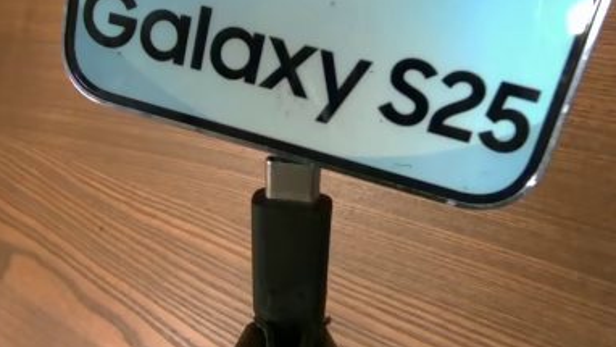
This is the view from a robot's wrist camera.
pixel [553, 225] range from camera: 12 in.
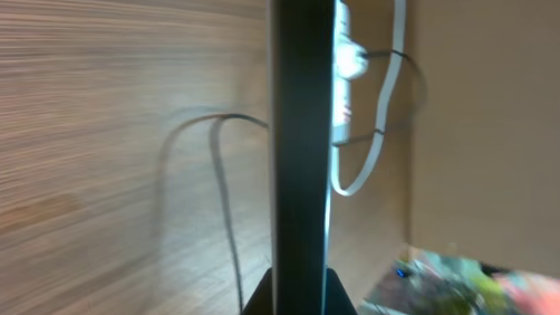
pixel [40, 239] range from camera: 11 in.
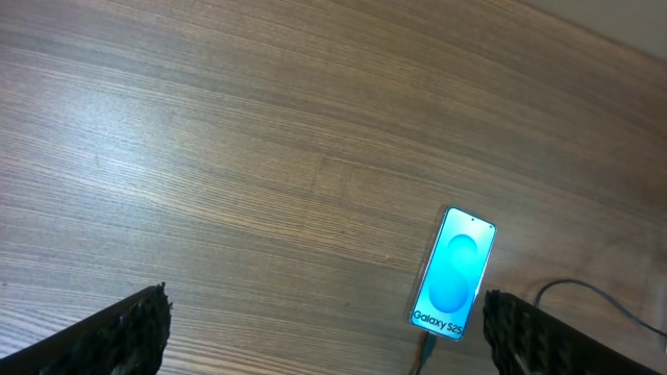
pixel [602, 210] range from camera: 18 in.
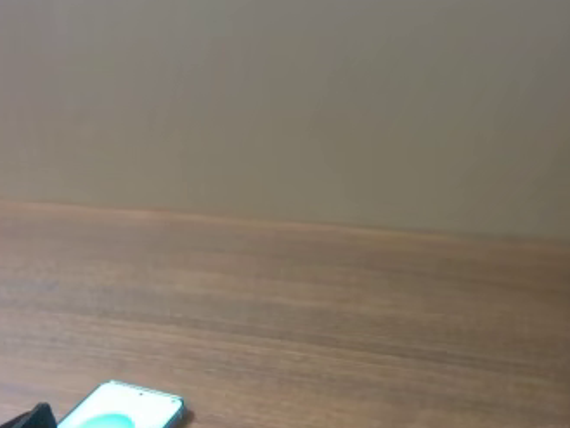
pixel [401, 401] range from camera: 15 in.
